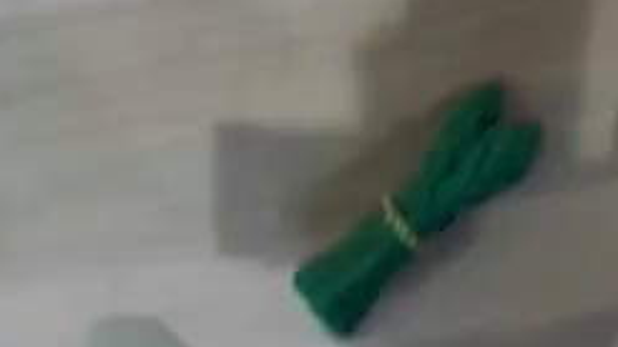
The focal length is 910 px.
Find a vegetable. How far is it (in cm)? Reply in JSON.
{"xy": [418, 207], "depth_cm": 30.0}
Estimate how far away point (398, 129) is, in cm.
31.5
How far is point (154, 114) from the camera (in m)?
0.315
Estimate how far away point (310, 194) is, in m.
0.321
